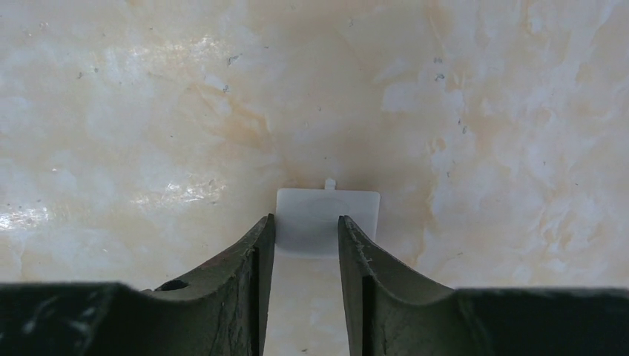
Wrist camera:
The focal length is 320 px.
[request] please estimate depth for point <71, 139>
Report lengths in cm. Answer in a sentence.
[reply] The camera is separated from point <71, 139> by 13 cm.
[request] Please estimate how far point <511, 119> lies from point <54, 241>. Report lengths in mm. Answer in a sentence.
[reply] In the real scene, point <511, 119> and point <54, 241> are separated by 219 mm, point to point.
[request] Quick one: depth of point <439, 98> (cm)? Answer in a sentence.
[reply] The camera sees point <439, 98> at a depth of 14 cm.
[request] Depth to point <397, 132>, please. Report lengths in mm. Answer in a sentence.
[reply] Along the camera's viewing axis, point <397, 132> is 146 mm out.
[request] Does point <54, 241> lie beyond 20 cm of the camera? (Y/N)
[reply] N.
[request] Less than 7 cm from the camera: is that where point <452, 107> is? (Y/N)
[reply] N.
